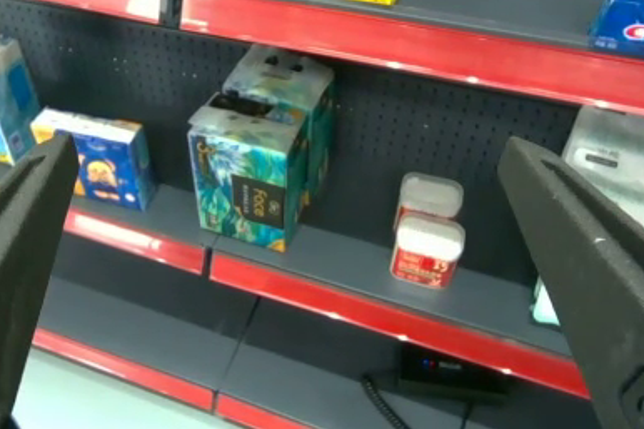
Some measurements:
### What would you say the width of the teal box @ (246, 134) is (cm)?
Around 14.7 cm

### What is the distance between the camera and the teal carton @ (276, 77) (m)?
Around 0.737 m

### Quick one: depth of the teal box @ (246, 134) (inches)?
Around 25.7 in

